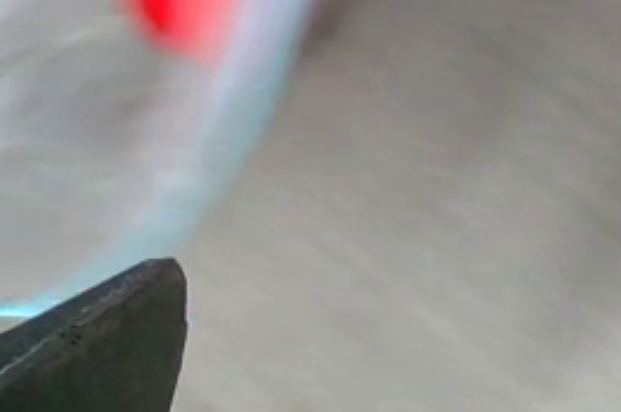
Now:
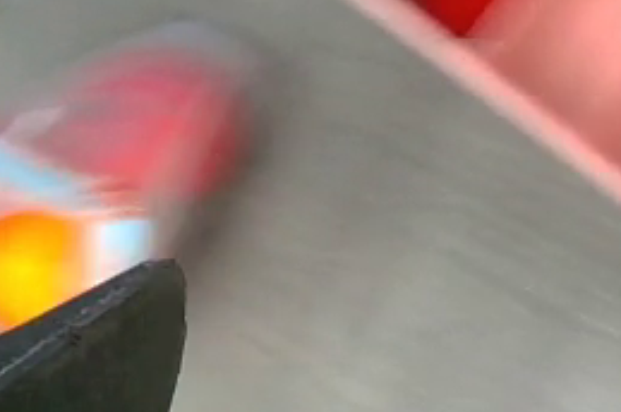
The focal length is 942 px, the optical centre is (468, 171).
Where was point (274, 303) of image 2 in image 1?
[358, 209]
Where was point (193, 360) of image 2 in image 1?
[256, 256]
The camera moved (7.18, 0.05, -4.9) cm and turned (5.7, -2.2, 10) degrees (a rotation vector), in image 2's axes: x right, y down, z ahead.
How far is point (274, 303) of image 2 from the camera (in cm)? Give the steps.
Same point in image 1: (358, 209)
Lens distortion: small
Corrected for the turn = (358, 209) rotated by (-5.7, 2.2, -10) degrees = (410, 318)
Disparity in x = 410 - 274 = 136 px
Pixels from centre = 410 - 468 = -58 px
Depth = (focal length × move right - pixels from centre × move ahead) / disparity = (942 × 7.18 - (-58) × (-4.9)) / 136 = (6763.56 - 284.2) / 136 = 6479.36 / 136 = 47.6 cm
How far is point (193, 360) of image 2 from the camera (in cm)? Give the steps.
Same point in image 1: (256, 256)
Lens distortion: small
Corrected for the turn = (256, 256) rotated by (-5.7, 2.2, -10) degrees = (317, 383)
Disparity in x = 317 - 193 = 124 px
Pixels from centre = 317 - 468 = -151 px
Depth = (focal length × move right - pixels from centre × move ahead) / disparity = (942 × 7.18 - (-151) × (-4.9)) / 124 = (6763.56 - 739.9) / 124 = 6023.66 / 124 = 48.6 cm
